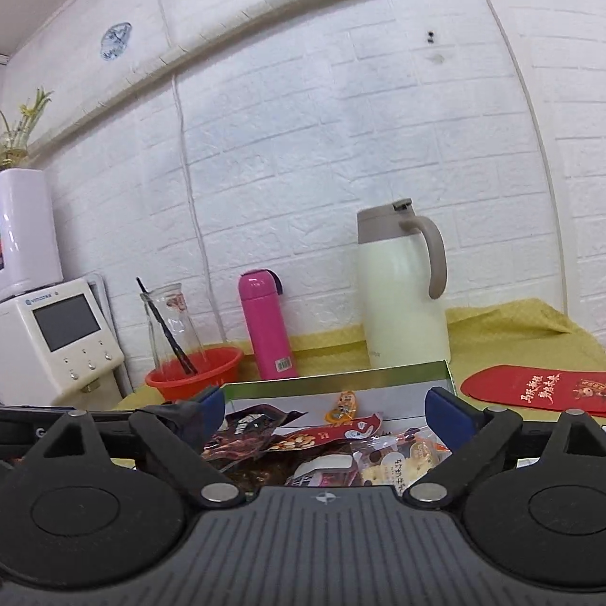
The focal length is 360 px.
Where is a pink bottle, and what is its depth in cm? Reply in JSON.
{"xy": [260, 287], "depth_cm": 57.7}
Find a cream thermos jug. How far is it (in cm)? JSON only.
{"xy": [400, 247], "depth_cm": 49.6}
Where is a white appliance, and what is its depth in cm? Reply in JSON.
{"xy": [45, 348], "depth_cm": 53.7}
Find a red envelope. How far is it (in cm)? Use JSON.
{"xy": [601, 393], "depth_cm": 30.8}
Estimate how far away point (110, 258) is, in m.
0.719
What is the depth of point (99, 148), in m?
0.670
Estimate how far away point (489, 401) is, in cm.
38.4
